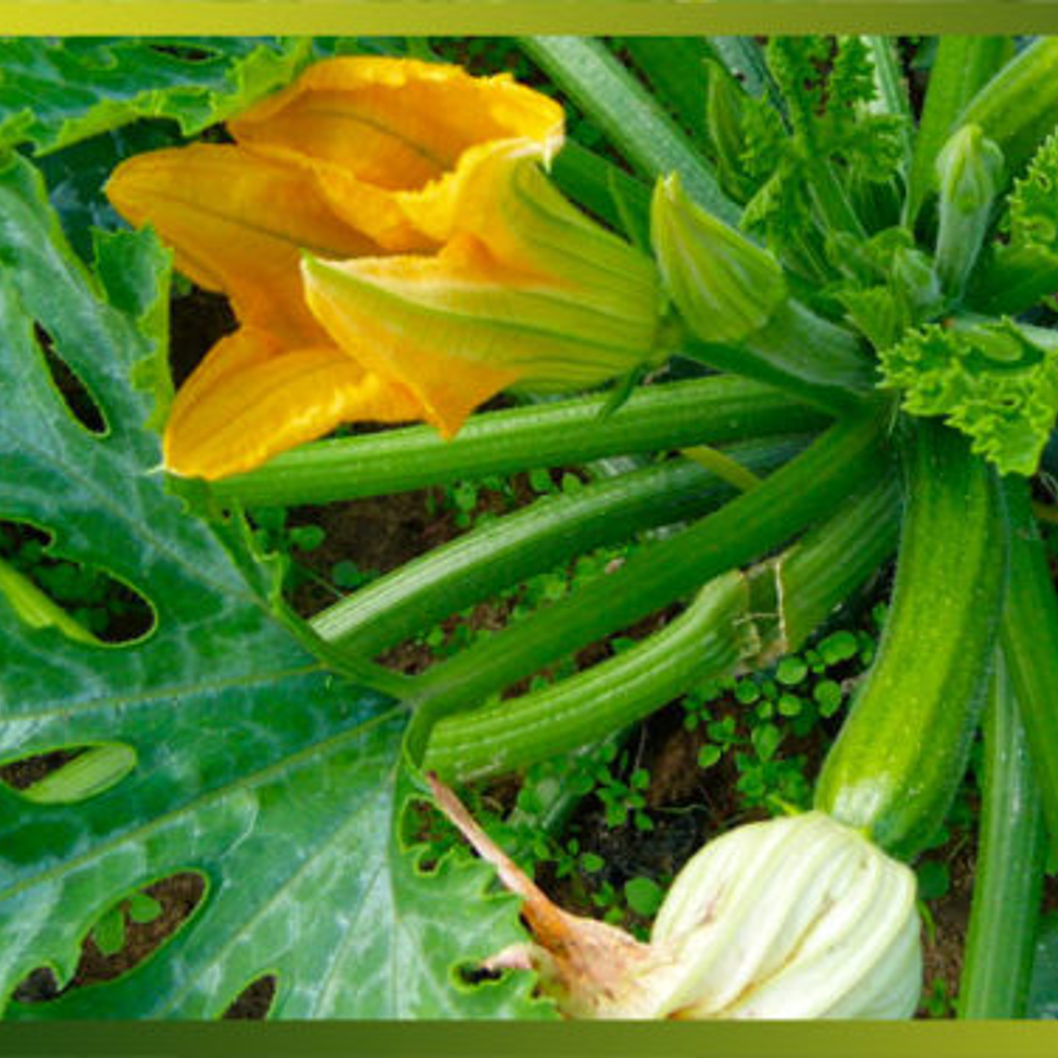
How far back from the lens is the pale white squash blossom located at (738,929)? Round it. About 67 cm.
From this vantage point, how far off is the thick green stem located at (521,440)? Round it. It's about 86 cm away.
Which is closest to the camera between the green zucchini fruit located at (921,654) and the yellow squash blossom located at (384,257)? The yellow squash blossom, I think.
What is the distance between the camera and the young zucchini with flower attached located at (837,853)? Round it. It's roughly 69 cm from the lens.
